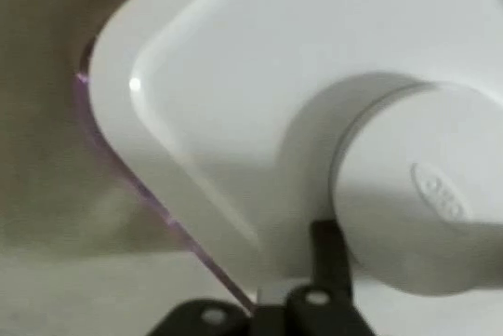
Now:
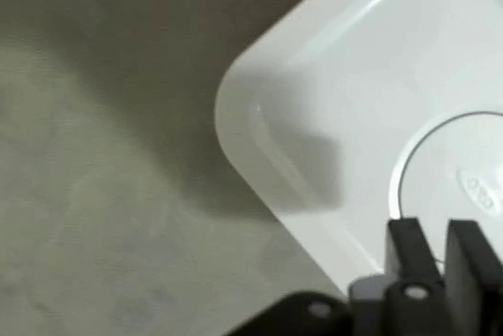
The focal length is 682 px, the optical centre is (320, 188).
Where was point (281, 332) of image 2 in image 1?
on the gripper
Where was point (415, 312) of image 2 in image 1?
on the gripper
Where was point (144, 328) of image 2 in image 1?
out of view
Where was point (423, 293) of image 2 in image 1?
on the gripper
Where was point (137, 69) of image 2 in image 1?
out of view
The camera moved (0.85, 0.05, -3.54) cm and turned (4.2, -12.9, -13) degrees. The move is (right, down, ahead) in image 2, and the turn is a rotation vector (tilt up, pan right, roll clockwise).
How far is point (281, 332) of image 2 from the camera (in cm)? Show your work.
Match in image 1: it moves with the camera, so can't triangulate
Estimated depth ≈ 11.3 cm
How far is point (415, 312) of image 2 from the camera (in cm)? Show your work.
Match in image 1: it moves with the camera, so can't triangulate
Estimated depth ≈ 12.1 cm
